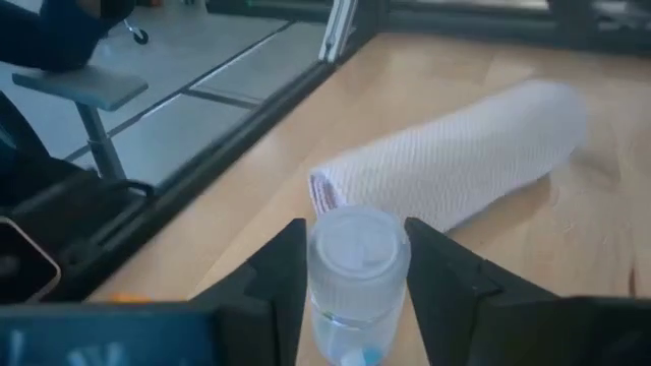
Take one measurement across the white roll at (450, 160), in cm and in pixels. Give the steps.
Physical span ≈ 5.1 cm
Opposite edges: (435, 120), (472, 214)
Apparent span = √((472 - 435)² + (214 - 120)²) = 101 px
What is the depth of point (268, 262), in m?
0.072
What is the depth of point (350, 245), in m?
0.093
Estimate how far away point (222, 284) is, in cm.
6.3
